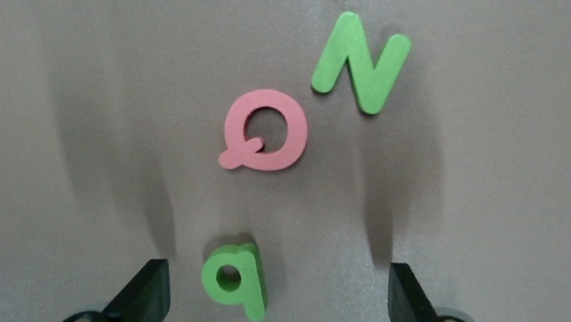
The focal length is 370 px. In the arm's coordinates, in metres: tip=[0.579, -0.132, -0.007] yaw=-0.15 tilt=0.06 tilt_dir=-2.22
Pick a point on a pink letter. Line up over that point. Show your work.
Pink letter: at (244, 151)
Going straight down, the gripper lands at: (280, 280)
Gap right in the picture ≈ -0.011 m
Gap up in the picture ≈ 0.059 m
Picture right, in the arm's axes = (cos(yaw), sin(yaw)) = (cos(-0.15), sin(-0.15)) = (0.989, -0.149)
Picture up, in the arm's axes = (-sin(yaw), cos(yaw)) = (0.149, 0.989)
Move = gap right * picture right + gap up * picture up = -0.011 * (0.989, -0.149) + 0.059 * (0.149, 0.989) = (-0.002, 0.060) m
New position = tip + move = (0.579, -0.132) + (-0.002, 0.060) = (0.577, -0.072) m
Length of the move = sqrt((-0.002)^2 + 0.060^2) = 0.060 m
Lined up before moving (within 0.02 m)? 0.060 >= 0.02, so no
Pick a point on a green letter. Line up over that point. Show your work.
Green letter: at (346, 47)
Going straight down, the gripper lands at: (280, 280)
Gap right in the picture ≈ 0.030 m
Gap up in the picture ≈ 0.099 m
Picture right, in the arm's axes = (cos(yaw), sin(yaw)) = (cos(-0.15), sin(-0.15)) = (0.989, -0.149)
Picture up, in the arm's axes = (-sin(yaw), cos(yaw)) = (0.149, 0.989)
Move = gap right * picture right + gap up * picture up = 0.030 * (0.989, -0.149) + 0.099 * (0.149, 0.989) = (0.044, 0.093) m
New position = tip + move = (0.579, -0.132) + (0.044, 0.093) = (0.623, -0.039) m
Length of the move = sqrt(0.044^2 + 0.093^2) = 0.103 m
Lined up before moving (within 0.02 m)? 0.103 >= 0.02, so no
